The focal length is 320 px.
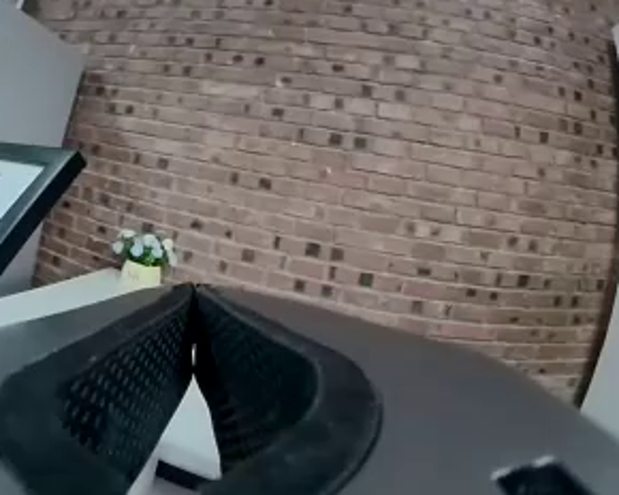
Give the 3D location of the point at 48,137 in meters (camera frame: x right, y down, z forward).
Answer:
(-0.866, -0.321, 0.804)

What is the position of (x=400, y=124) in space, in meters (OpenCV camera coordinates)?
(0.300, -0.364, 1.001)

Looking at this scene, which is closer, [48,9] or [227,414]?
[227,414]

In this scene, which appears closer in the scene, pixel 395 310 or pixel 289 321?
pixel 289 321

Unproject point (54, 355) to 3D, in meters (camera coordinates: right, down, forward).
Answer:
(-0.053, 0.029, 0.060)

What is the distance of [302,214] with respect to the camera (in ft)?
3.377

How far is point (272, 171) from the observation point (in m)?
1.005

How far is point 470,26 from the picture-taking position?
0.961 metres

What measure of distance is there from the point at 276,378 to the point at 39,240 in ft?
4.380

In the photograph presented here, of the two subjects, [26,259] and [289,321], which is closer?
[289,321]

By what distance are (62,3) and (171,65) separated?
703 mm

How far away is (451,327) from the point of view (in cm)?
109.9

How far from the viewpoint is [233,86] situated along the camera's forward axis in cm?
95.5

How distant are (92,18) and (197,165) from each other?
81.4cm

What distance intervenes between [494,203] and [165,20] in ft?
4.299

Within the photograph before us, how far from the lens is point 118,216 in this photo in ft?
3.296

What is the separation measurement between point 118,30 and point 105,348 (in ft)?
4.417

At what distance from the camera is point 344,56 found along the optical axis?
95.9 centimetres

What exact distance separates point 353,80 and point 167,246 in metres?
0.785

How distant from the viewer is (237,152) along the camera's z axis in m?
0.991

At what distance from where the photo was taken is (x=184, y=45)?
0.919 m
